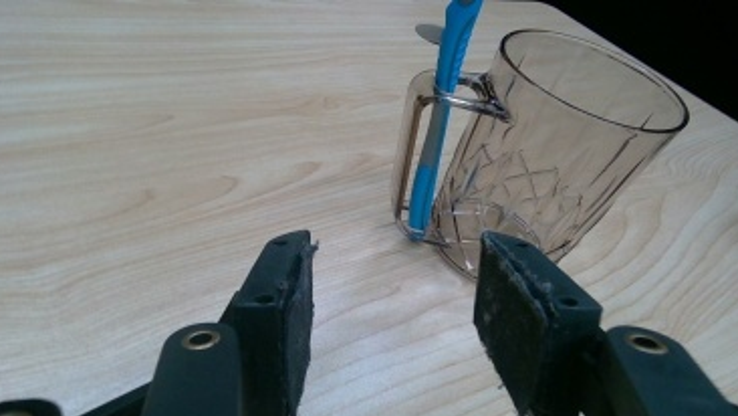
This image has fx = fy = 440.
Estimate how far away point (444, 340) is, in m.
0.20
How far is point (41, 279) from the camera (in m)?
0.17
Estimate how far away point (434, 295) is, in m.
0.21
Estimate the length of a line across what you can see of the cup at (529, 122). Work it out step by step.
Actual size ≈ 12.1 cm
Opposite edges: (424, 239), (599, 46)
Size in the image = sqrt((599 - 424)^2 + (239 - 46)^2) = 261 px
